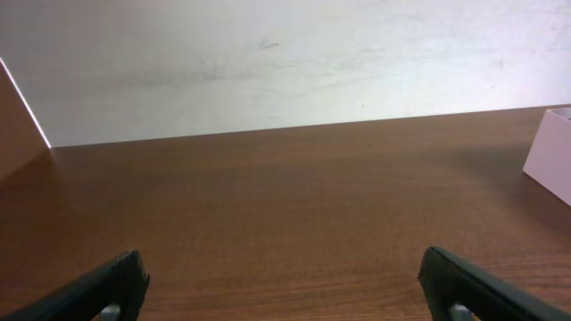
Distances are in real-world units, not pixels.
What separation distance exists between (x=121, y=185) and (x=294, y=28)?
414mm

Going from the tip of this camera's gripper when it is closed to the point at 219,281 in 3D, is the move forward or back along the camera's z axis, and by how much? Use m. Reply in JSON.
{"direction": "forward", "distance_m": 0.203}

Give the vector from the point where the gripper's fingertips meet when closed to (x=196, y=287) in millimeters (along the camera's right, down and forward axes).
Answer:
(-91, 95, 199)

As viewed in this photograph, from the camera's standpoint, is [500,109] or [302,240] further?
[500,109]

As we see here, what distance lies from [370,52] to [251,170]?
32.4 cm

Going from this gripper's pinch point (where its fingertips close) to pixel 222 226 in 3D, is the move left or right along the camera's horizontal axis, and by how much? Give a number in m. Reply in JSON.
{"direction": "left", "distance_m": 0.082}

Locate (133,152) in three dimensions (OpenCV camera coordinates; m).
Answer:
(-0.319, -0.017, 0.598)

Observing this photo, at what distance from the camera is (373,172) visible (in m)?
0.450

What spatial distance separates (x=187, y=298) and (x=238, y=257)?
6.5 cm

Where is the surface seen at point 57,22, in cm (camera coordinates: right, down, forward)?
(-42.8, -25.8, 53.4)

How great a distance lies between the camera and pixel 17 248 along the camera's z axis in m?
0.371

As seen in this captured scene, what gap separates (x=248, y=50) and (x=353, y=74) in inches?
8.35

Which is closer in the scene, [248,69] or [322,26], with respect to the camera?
[322,26]

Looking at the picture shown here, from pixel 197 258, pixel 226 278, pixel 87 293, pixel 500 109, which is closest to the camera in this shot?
pixel 87 293

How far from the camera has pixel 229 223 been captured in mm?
376

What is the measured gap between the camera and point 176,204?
42.3 centimetres

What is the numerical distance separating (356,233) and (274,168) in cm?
19.2

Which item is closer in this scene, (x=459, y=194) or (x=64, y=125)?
(x=459, y=194)

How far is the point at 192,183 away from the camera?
0.471 metres

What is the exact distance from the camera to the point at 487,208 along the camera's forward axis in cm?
35.5

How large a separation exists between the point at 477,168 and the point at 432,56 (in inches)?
9.84

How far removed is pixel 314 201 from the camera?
0.399 m

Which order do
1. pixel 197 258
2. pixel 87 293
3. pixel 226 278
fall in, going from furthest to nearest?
pixel 197 258, pixel 226 278, pixel 87 293

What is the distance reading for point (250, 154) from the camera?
21.28 inches

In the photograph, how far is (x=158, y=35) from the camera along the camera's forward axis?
1.784 feet

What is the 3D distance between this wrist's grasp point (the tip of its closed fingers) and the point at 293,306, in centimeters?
19.8

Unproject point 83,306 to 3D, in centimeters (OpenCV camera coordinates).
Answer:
(-4.7, 3.4, 6.7)
